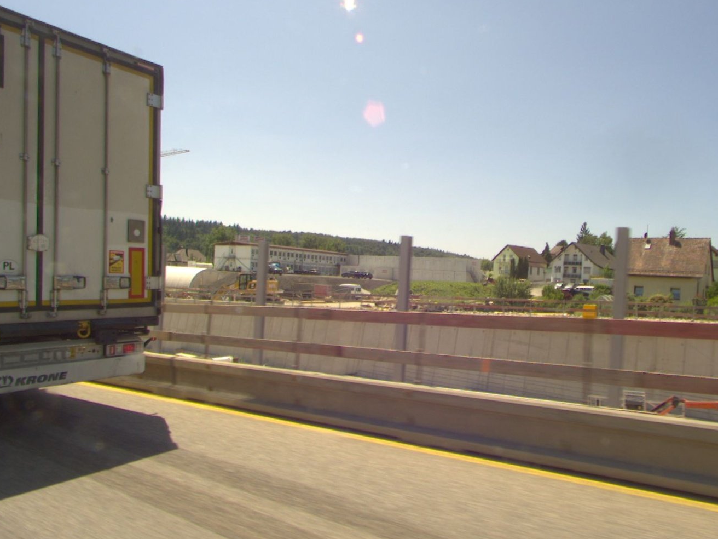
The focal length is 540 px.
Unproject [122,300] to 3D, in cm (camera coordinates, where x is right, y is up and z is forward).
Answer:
(-244, -32, 583)

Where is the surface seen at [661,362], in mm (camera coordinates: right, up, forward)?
(16449, -4825, 27796)

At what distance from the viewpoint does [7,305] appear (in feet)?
16.4

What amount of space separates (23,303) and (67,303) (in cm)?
38

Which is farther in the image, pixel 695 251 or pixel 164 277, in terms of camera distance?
pixel 695 251

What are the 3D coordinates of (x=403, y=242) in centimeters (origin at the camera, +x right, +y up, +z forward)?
(111, 64, 1308)

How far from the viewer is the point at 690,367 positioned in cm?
2692

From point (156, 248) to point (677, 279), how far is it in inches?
2442

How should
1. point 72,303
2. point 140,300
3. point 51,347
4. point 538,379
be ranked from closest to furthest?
1. point 72,303
2. point 140,300
3. point 51,347
4. point 538,379

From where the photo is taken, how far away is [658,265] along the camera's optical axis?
5802 cm

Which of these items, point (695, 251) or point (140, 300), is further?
point (695, 251)

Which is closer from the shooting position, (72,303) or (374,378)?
(72,303)

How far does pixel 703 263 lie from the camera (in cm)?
5541

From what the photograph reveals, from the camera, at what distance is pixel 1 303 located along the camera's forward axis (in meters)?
4.97

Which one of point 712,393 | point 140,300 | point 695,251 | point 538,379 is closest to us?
point 140,300

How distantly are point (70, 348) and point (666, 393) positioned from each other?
29064 millimetres

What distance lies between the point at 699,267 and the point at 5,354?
2504 inches

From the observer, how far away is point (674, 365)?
1079 inches

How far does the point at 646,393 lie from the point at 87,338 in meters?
29.2

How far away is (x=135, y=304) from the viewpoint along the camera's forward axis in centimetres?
596

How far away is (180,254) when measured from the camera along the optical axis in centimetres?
636

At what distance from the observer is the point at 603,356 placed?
97.4 feet

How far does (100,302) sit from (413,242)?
8516 millimetres
